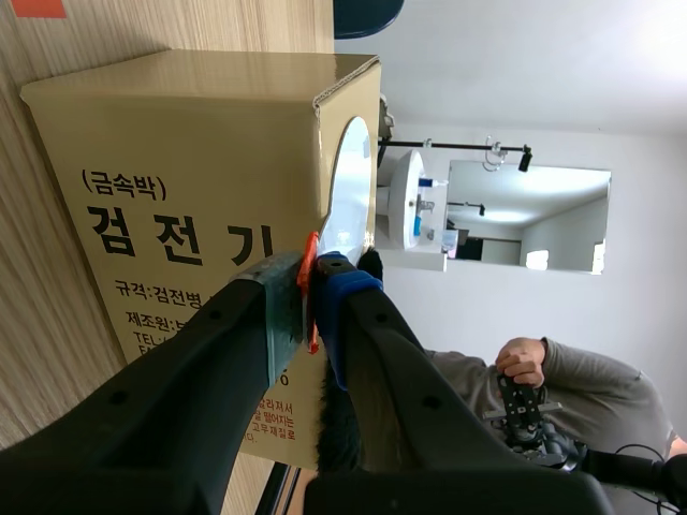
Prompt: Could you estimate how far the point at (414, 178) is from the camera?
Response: Approximately 2.27 m.

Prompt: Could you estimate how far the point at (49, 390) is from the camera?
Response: Approximately 0.17 m.

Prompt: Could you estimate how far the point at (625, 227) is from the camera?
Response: Approximately 2.16 m.

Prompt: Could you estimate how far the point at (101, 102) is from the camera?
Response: Approximately 0.13 m.

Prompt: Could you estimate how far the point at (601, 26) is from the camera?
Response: Approximately 1.39 m.

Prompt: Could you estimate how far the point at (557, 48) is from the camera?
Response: Approximately 1.55 m.

